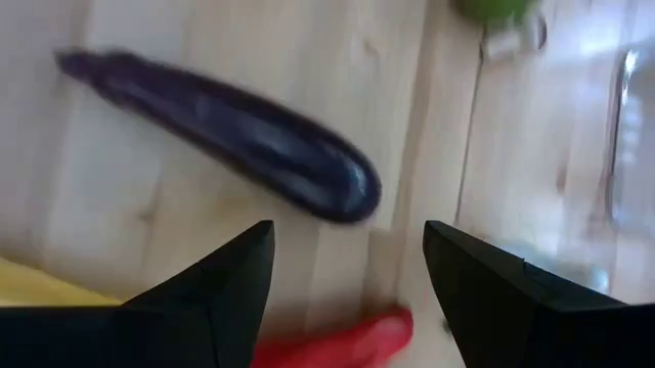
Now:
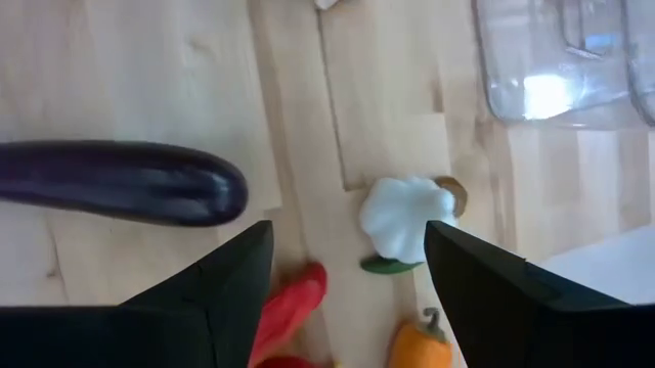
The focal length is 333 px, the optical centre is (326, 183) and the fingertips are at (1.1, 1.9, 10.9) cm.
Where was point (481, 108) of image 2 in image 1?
[599, 203]
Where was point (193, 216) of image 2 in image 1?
[314, 202]
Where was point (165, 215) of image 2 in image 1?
[287, 190]
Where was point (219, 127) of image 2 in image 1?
[362, 132]
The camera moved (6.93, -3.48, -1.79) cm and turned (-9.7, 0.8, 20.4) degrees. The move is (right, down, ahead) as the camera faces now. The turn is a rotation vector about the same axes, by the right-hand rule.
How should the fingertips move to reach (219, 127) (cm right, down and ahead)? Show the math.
Same point in image 1: (362, 132)
Lens distortion: small
Without the rotation = (362, 132) rotated by (9.7, -0.8, -20.4) degrees = (328, 64)
Shift in x = 328 − 219 = 109 px
Pixels from centre = 328 − 326 = 2 px
Depth = (focal length × move right − pixels from centre × move ahead) / shift = (333 × 6.93 − 2 × (-1.79)) / 109 = (2307.69 − (-3.58)) / 109 = 2311.27 / 109 = 21.2 cm
Right of the camera = (x − centre x) × depth / focal length = (219 − 326) × 21.2 / 333 = -6.8 cm
Down from the camera = (y − centre y) × depth / focal length = (127 − 183) × 21.2 / 333 = -3.6 cm
From the fingertips = (right, down, depth) − fingertips = (-6.8, -3.6, 21.2) − (1.1, 1.9, 10.9) = (-7.9, -5.5, 10.3) cm
Between the fingers? no
